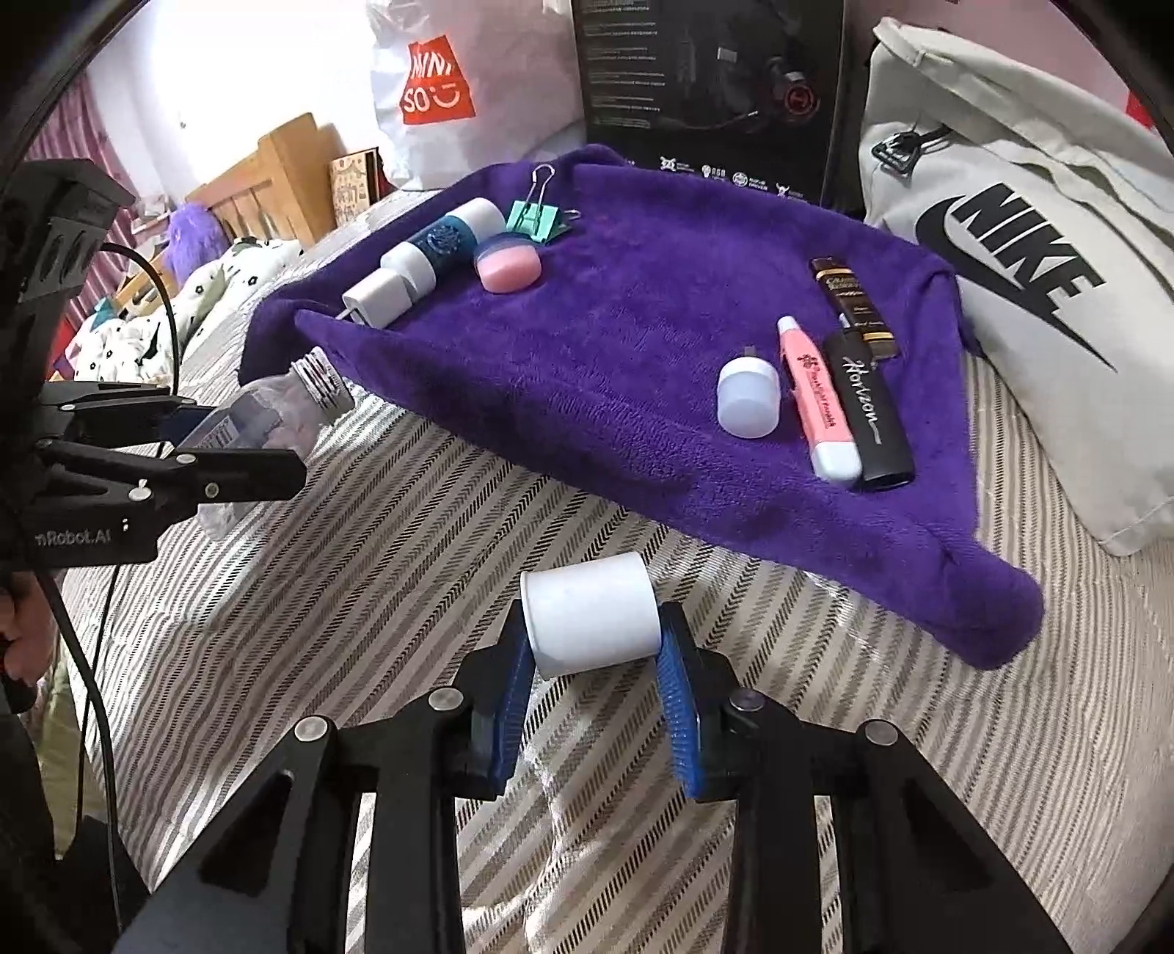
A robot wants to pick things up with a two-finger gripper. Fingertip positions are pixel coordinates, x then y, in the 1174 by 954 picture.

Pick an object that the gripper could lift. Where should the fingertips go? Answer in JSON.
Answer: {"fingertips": [[688, 408], [801, 414]]}

